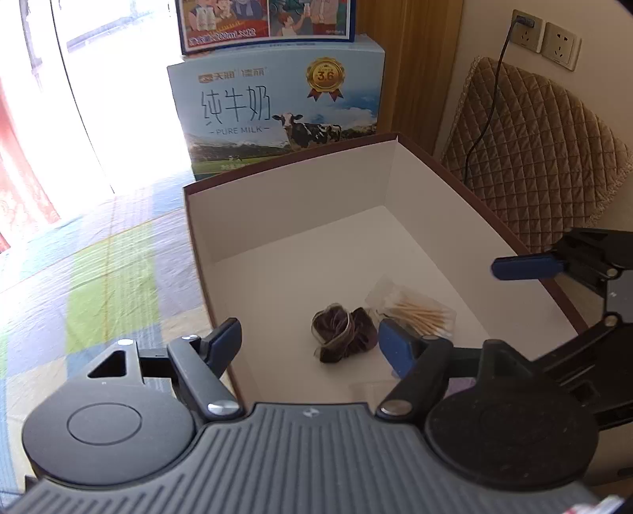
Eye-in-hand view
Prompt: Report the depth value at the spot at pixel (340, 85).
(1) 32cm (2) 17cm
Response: (1) 32cm

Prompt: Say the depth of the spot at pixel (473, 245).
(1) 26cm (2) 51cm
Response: (1) 26cm

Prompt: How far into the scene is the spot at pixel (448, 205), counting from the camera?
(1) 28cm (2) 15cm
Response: (1) 28cm

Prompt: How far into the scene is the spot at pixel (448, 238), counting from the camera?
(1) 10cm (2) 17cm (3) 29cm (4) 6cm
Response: (3) 29cm

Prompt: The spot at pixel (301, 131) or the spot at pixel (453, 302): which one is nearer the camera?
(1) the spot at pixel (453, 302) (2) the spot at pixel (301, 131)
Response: (1) the spot at pixel (453, 302)

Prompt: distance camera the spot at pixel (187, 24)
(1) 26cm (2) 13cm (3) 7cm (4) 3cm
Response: (1) 26cm

